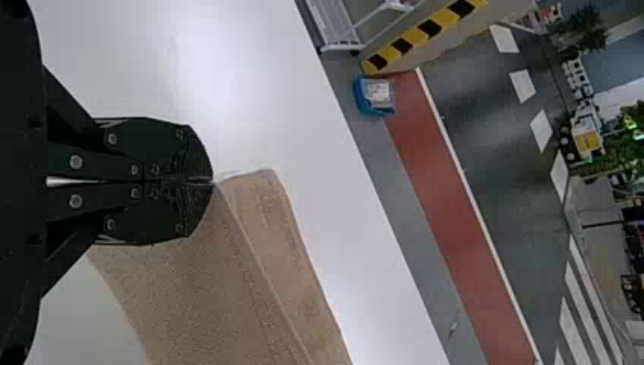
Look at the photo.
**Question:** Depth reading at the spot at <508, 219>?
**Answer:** 3.45 metres

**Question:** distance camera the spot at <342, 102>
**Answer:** 1.93 metres

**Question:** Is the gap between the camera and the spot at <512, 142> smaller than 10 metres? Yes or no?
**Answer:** Yes

